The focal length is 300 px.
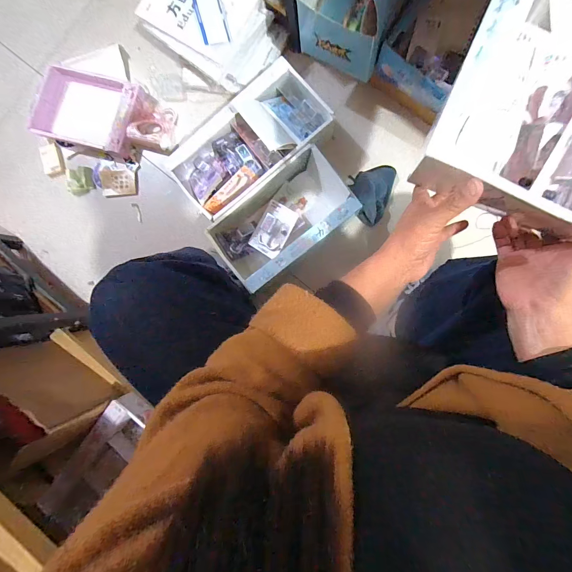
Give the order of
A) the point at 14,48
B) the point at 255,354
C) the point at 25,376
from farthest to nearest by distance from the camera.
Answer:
the point at 14,48 > the point at 25,376 > the point at 255,354

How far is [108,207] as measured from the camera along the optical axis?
0.875 m

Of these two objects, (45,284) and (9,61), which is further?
(9,61)

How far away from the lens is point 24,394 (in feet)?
2.274

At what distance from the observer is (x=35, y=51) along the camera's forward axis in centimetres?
89.1

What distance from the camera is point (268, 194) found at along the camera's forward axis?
0.789 meters

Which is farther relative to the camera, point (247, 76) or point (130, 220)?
point (130, 220)

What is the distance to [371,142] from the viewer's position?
78.6 cm

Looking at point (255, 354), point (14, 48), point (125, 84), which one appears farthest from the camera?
point (14, 48)

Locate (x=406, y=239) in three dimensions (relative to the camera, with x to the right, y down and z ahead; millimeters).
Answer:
(125, -48, 305)

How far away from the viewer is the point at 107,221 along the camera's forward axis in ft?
2.887

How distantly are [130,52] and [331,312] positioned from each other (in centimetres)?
100.5

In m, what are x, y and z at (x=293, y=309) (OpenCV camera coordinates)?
(0.009, 0.025, 0.325)

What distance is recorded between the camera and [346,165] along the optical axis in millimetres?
831

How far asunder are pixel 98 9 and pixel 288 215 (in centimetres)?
82.9

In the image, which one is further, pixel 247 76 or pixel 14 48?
pixel 14 48

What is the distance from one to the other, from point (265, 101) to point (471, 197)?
640 millimetres

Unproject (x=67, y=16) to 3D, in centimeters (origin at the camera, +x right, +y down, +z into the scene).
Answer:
(-62.1, -77.0, 88.0)

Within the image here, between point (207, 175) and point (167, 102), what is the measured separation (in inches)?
12.05

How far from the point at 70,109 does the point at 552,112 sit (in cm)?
108.9

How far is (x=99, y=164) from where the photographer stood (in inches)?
33.83

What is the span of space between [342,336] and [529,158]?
0.959 feet

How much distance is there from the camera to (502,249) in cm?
34.9
